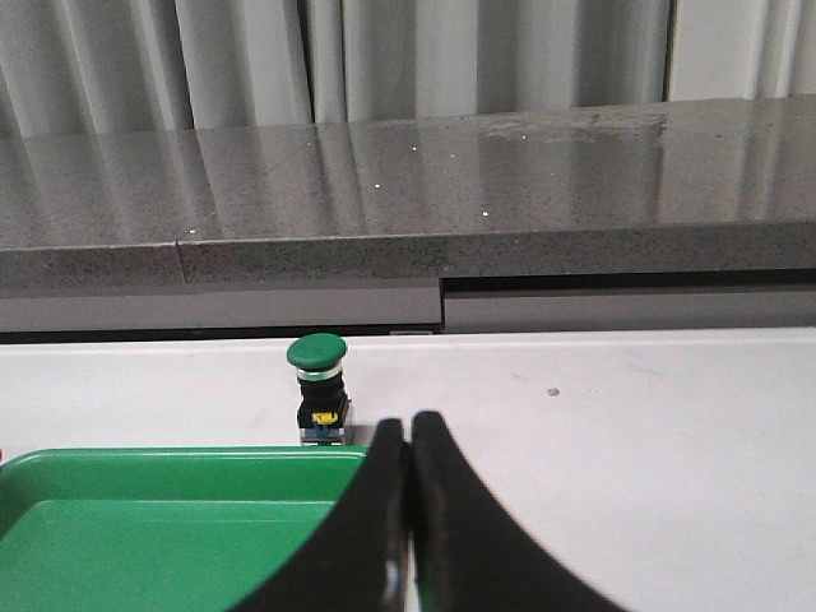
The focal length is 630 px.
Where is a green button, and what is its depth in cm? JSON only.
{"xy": [319, 351], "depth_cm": 39.6}
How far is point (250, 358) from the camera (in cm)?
55.0
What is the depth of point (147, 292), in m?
0.572
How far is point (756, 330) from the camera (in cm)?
53.3
